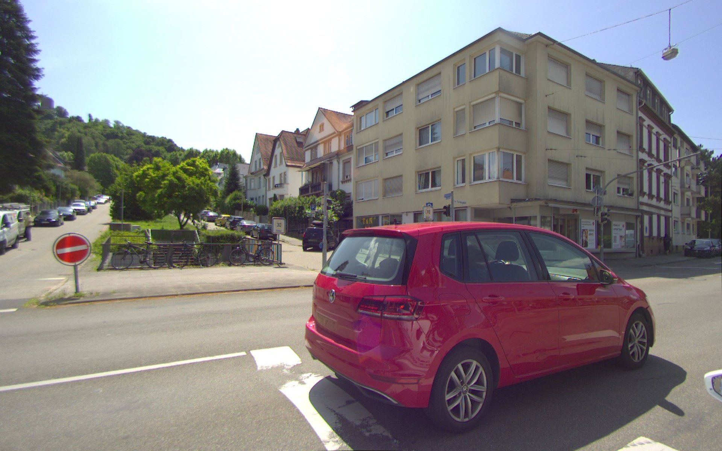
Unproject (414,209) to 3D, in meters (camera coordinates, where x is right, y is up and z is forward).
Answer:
(3.53, 1.29, 25.95)

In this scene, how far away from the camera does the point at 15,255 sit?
660 inches

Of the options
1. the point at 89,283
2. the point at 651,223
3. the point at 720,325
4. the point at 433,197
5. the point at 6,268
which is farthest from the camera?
the point at 651,223

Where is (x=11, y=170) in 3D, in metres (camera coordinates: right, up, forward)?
(-36.94, 5.82, 38.79)

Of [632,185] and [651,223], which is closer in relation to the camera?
[632,185]

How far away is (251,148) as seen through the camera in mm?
67449

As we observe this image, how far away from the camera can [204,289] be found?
8.84m

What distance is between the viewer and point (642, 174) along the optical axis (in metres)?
29.9

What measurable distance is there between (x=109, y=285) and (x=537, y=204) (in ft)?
64.4

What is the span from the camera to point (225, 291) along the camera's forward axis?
28.8ft

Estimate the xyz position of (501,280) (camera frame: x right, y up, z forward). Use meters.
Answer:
(1.16, -0.43, 3.12)

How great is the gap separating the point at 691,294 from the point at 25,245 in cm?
2806

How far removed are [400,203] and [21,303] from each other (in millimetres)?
22140

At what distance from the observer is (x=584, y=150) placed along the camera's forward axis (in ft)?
78.7

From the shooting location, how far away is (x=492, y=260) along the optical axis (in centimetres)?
327

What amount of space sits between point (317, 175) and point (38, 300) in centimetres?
3762

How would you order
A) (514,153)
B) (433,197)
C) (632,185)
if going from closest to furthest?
1. (514,153)
2. (433,197)
3. (632,185)

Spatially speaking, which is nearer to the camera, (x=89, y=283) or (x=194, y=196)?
(x=89, y=283)

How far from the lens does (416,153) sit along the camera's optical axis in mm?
25645

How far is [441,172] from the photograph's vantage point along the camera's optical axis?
2353 centimetres

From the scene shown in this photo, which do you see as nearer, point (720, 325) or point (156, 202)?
point (720, 325)

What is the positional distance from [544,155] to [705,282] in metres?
11.4

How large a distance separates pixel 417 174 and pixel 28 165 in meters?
39.2
